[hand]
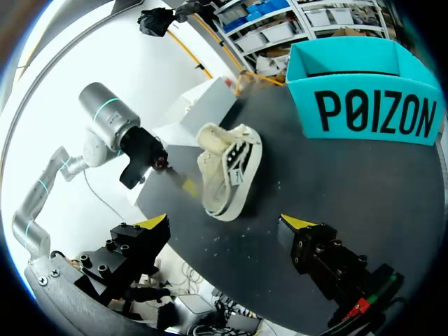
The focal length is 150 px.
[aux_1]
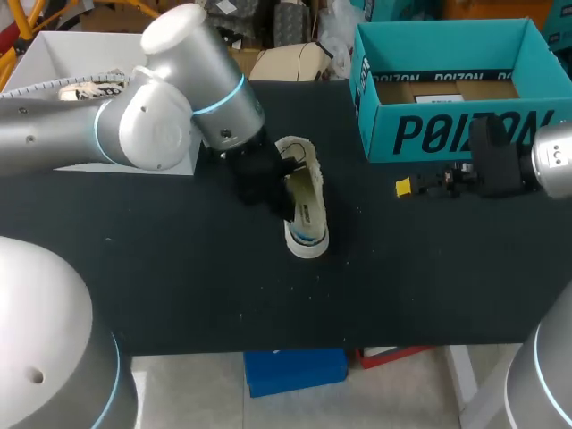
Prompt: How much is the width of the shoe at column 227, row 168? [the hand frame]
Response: ~5 inches

